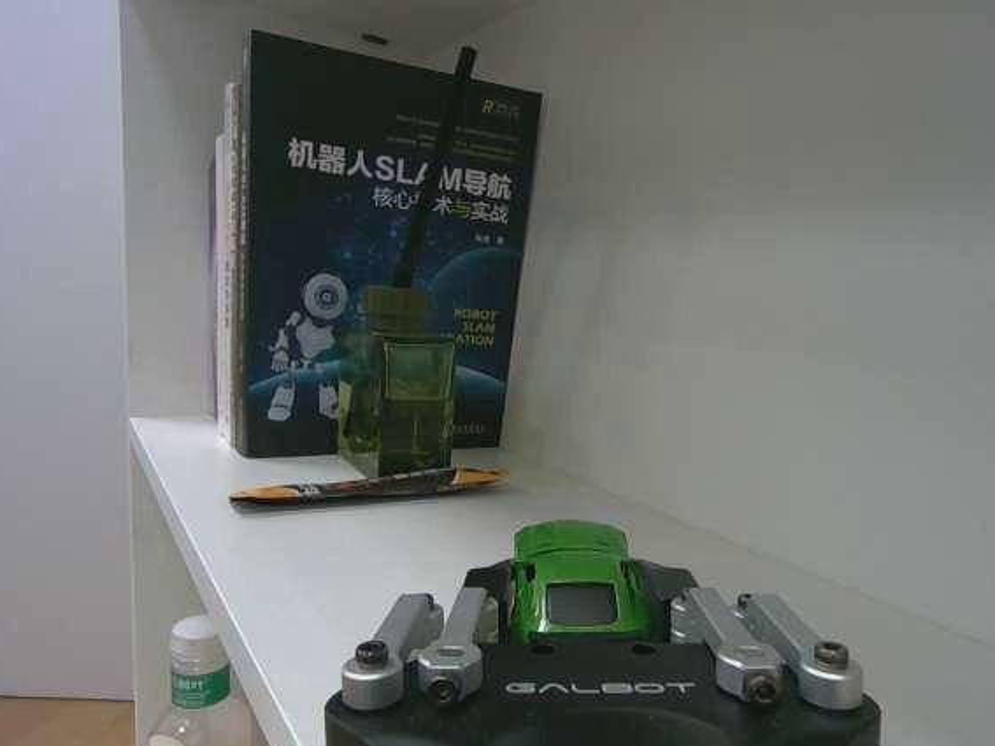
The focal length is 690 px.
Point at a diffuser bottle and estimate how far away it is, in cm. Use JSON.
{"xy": [395, 392], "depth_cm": 39.7}
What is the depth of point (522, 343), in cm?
51.2
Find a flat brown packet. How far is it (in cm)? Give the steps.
Pixel: (367, 487)
Edge pixels: (232, 502), (500, 476)
Size in the image = sqrt((500 - 232)^2 + (502 - 476)^2) = 269 px
Real size ≈ 14.8 cm
Distance = focal length * real size / size in the image = 690 * 14.8 / 269 = 38.0 cm
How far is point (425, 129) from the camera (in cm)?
45.1
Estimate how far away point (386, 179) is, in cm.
45.0
